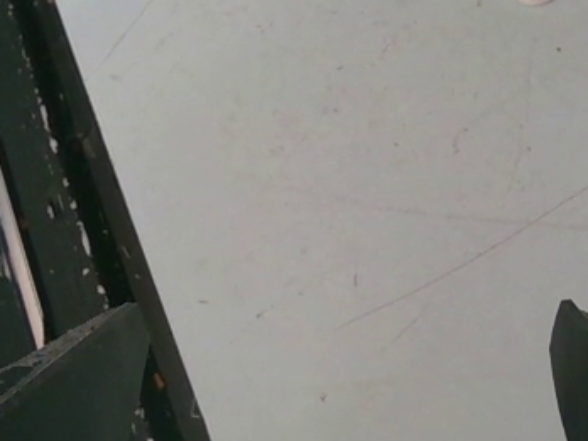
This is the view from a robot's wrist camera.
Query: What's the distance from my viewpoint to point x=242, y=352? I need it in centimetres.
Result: Somewhere near 40.7 cm.
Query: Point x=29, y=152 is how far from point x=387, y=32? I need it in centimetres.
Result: 25.8 cm or so.
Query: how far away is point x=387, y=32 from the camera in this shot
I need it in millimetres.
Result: Approximately 409 mm.
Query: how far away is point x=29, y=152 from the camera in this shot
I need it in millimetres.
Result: It's roughly 509 mm from the lens.
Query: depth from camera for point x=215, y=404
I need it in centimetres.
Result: It's about 40.7 cm away.
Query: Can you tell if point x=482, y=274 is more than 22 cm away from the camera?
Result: Yes.
